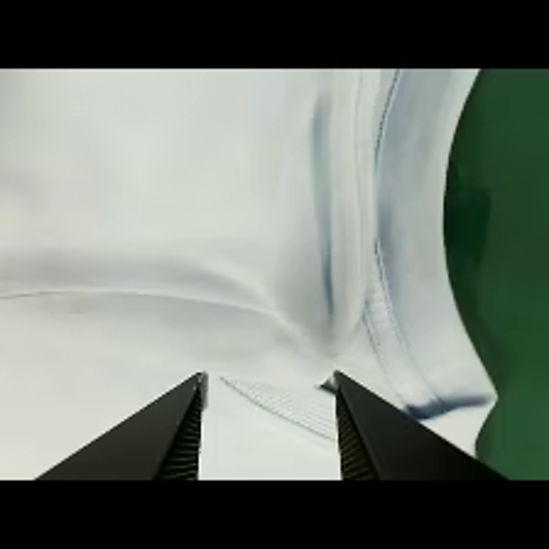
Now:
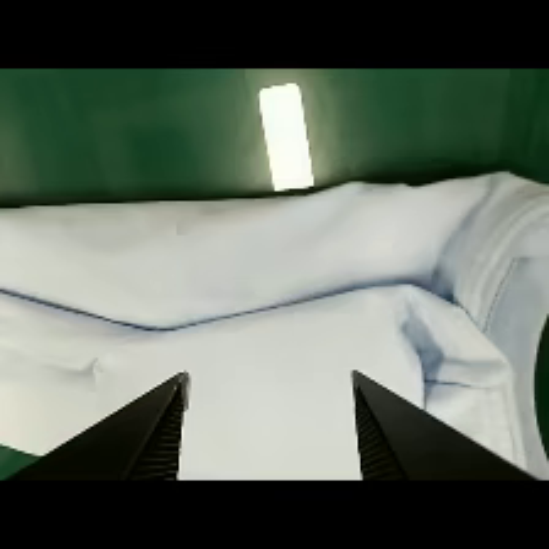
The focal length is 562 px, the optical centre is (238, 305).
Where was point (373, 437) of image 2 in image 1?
on the gripper
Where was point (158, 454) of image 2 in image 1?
on the gripper
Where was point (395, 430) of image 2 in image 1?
on the gripper
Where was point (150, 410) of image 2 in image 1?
on the gripper
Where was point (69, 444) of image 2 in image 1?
on the gripper
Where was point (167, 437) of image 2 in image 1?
on the gripper
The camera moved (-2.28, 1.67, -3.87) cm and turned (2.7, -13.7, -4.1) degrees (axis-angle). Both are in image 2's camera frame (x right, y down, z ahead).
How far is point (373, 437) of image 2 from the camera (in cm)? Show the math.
Same point in image 1: it moves with the camera, so can't triangulate
Estimated depth: about 15.0 cm
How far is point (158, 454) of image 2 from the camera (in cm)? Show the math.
Same point in image 1: it moves with the camera, so can't triangulate
Estimated depth: about 13.8 cm
